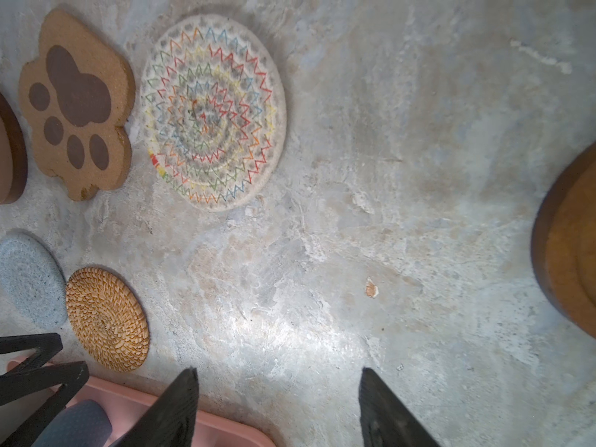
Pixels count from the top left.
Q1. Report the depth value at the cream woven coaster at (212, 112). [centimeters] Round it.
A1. 16 cm

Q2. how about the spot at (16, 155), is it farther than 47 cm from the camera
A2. No

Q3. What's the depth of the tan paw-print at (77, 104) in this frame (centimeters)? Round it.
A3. 18 cm

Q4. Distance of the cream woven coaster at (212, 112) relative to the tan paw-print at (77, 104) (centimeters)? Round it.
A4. 12 cm

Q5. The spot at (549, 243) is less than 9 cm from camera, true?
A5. No

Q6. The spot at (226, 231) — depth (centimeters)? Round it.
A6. 18 cm

